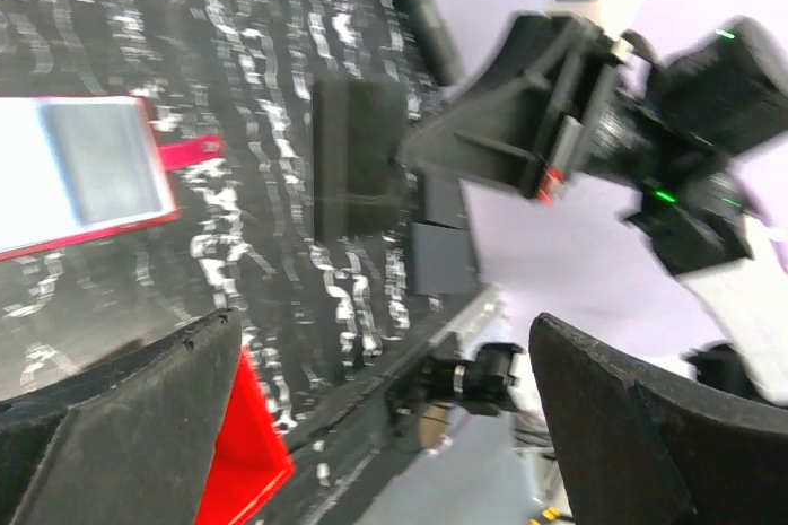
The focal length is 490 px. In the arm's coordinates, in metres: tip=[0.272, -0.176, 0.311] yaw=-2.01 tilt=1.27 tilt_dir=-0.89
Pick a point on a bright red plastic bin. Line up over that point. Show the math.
Bright red plastic bin: at (251, 469)
Going straight down, the gripper lands at: (16, 326)
Gap right in the image ≈ 0.156 m
Gap up in the image ≈ -0.113 m
Image right, in the arm's axes = (cos(yaw), sin(yaw)) = (cos(-2.01), sin(-2.01)) = (-0.425, -0.905)
Image up, in the arm's axes = (-sin(yaw), cos(yaw)) = (0.905, -0.425)
Move = gap right × image right + gap up × image up = 0.156 × (-0.425, -0.905) + (-0.113) × (0.905, -0.425) = (-0.169, -0.093) m
New position = tip + move = (0.272, -0.176) + (-0.169, -0.093) = (0.103, -0.269) m
Distance to move = √((-0.169)² + (-0.093)²) = 0.193 m
Lined up already (within 0.02 m)? 0.193 ≥ 0.02, so no
